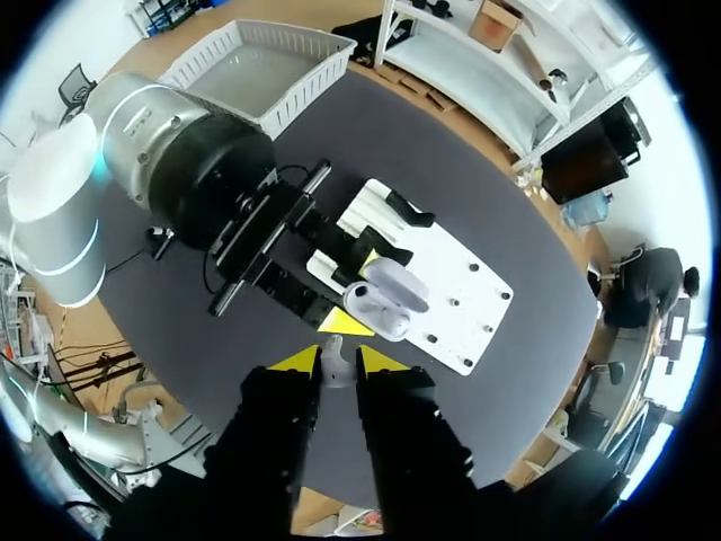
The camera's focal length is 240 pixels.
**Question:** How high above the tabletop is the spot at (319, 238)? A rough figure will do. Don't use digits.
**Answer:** Sixteen centimetres

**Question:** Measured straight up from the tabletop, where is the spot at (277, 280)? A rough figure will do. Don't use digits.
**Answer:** Sixteen centimetres

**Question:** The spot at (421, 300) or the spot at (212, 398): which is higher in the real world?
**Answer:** The spot at (421, 300)

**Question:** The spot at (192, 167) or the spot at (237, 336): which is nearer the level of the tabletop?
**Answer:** The spot at (237, 336)

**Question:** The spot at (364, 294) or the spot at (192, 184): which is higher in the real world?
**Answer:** The spot at (192, 184)

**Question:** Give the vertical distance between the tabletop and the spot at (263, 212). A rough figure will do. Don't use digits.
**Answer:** Seventeen centimetres

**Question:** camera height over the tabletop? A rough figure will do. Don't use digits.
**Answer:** Thirty-one centimetres

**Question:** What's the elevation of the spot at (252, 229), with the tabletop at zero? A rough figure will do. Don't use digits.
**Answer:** Seventeen centimetres

